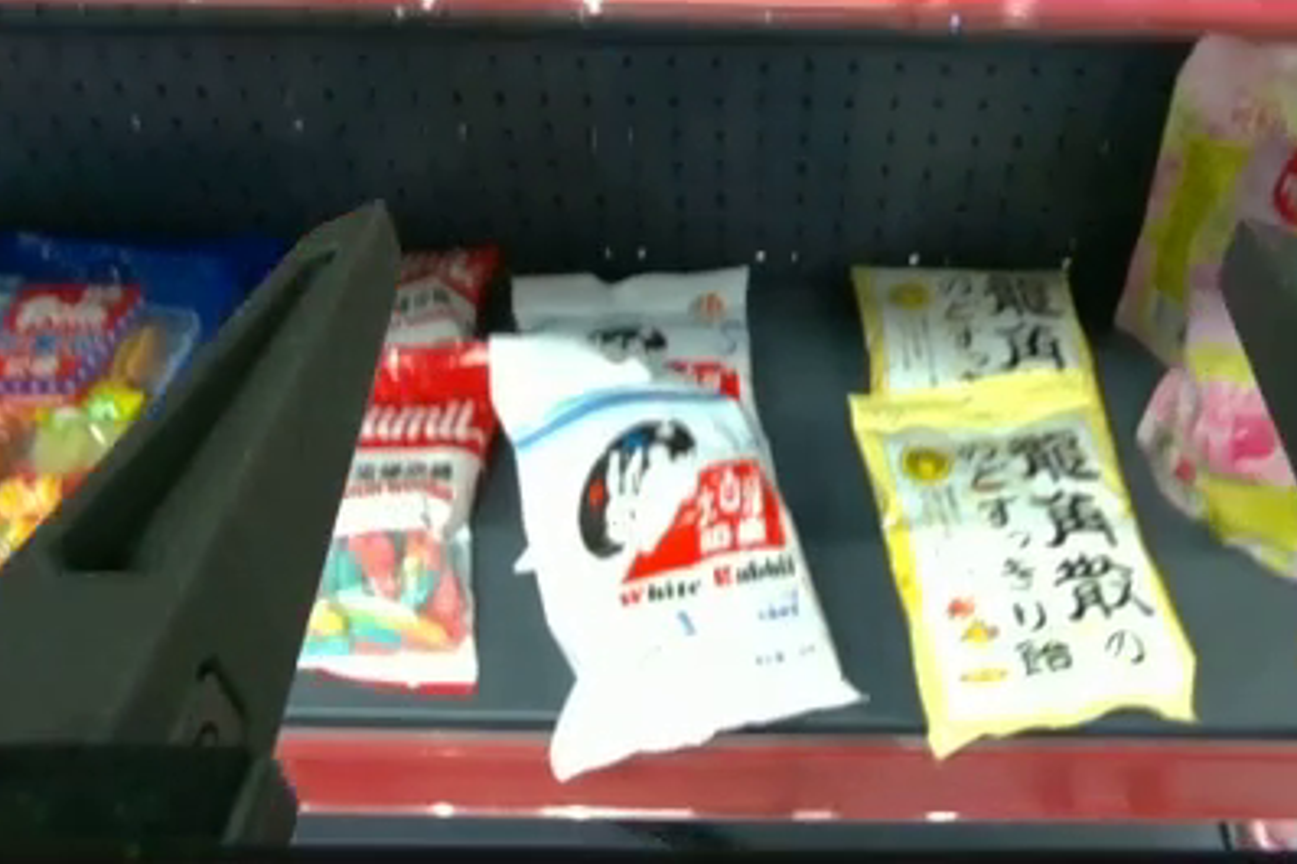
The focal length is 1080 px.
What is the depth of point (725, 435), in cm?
44.9
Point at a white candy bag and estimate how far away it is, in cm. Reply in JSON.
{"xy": [685, 621], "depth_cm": 41.0}
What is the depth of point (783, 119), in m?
0.516
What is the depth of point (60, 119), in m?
0.533
